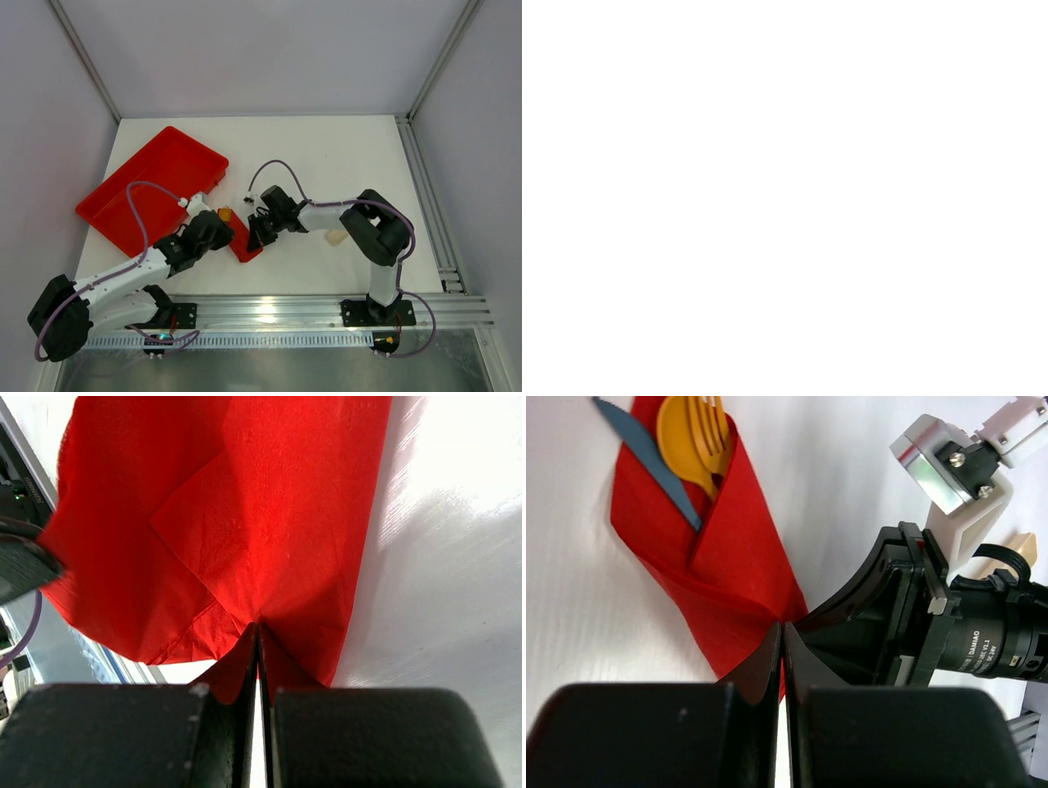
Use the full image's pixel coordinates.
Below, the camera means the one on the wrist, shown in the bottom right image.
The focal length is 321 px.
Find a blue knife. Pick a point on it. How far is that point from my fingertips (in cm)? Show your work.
Where the fingertips would meet: pixel (780, 633), depth ≈ 14.9 cm
Blue knife: pixel (649, 462), depth ≈ 17.2 cm
Forward = object depth − fingertip depth = 17.2 − 14.9 = 2.3 cm
Right of the fingertips ≈ -7.1 cm
Down from the fingertips ≈ -8.9 cm
Total distance = √(forward² + right² + down²) = √(2.3² + (-7.1)² + (-8.9)²) = 11.6 cm
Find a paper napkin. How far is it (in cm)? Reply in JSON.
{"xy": [731, 567], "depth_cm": 19.9}
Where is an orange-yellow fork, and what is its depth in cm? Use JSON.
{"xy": [714, 460], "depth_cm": 18.8}
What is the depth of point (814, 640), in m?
0.20
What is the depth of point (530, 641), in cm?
15.5
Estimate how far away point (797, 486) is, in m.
0.23
